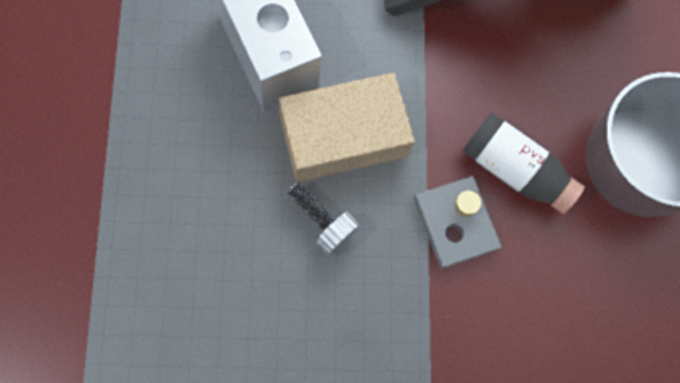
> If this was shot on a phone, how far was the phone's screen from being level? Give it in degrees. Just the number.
16
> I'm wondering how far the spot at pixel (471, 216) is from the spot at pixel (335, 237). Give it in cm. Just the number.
13
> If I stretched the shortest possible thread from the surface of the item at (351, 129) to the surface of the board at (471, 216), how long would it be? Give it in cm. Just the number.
4
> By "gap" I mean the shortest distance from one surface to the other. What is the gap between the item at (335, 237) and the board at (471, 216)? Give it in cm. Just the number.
6
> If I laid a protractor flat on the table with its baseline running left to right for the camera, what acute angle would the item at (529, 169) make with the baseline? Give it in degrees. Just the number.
37
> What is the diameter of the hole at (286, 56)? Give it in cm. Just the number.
1
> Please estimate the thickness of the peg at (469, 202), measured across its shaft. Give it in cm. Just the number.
2
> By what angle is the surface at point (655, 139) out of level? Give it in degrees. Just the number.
0
